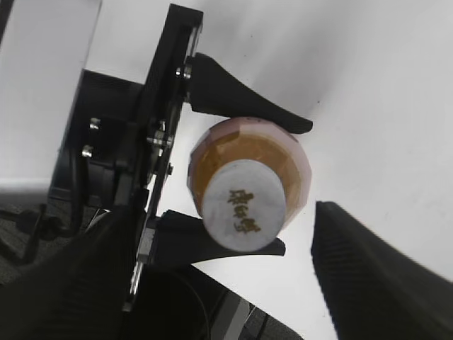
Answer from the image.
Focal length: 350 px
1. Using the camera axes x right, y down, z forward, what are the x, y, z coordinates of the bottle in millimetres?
7, 7, 119
